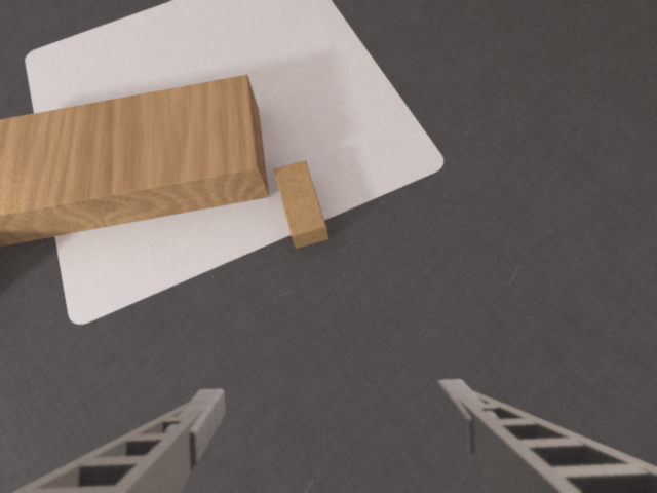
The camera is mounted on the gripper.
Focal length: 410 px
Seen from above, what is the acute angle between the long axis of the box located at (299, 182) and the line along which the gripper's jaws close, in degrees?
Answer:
~77 degrees.
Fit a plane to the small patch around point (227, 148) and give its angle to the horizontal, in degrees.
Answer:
~0 degrees.
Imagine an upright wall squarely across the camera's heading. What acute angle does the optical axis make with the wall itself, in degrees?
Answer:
~25 degrees.
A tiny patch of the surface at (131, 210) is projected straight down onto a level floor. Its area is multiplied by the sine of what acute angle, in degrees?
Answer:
~0 degrees.
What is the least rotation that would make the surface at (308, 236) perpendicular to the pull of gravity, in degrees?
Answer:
~89 degrees.
